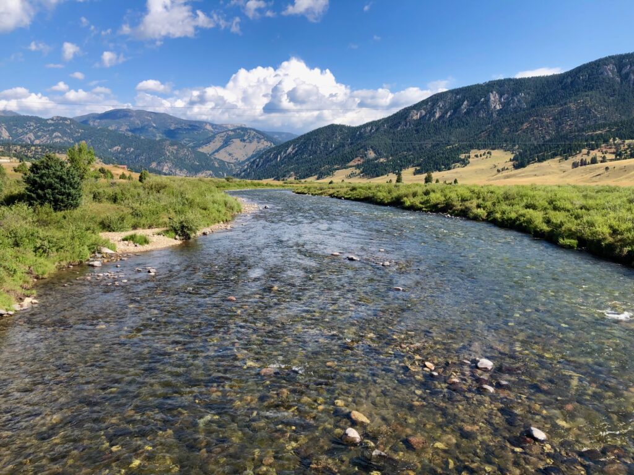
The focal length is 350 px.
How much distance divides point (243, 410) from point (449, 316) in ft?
27.9

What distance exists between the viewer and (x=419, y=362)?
9.95m

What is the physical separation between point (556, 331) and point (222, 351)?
1103 cm

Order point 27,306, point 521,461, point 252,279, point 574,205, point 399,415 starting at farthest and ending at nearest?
point 574,205 > point 252,279 > point 27,306 > point 399,415 > point 521,461

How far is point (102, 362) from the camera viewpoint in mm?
9805

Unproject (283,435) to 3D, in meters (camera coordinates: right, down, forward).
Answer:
(-0.69, 4.06, 7.14)

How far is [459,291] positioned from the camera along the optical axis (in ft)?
52.3

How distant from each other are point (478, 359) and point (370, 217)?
116 ft

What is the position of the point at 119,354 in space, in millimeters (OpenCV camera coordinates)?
(-5776, 3436, 10227)

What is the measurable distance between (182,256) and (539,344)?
19944 mm

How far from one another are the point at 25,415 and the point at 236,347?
5011mm

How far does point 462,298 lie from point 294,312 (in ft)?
23.9

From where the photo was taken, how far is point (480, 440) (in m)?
6.96

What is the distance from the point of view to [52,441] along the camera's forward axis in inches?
271

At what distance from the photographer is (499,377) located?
9.18 m

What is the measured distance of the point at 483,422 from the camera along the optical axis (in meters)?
7.48

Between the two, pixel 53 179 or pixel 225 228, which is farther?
pixel 225 228

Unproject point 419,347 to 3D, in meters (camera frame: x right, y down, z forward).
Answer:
(3.16, 3.41, 10.78)

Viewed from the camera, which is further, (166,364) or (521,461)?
(166,364)

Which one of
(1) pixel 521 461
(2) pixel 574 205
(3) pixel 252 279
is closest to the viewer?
(1) pixel 521 461

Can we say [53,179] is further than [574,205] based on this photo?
No

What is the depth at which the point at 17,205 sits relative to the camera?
25.3m

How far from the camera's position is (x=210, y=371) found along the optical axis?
947cm
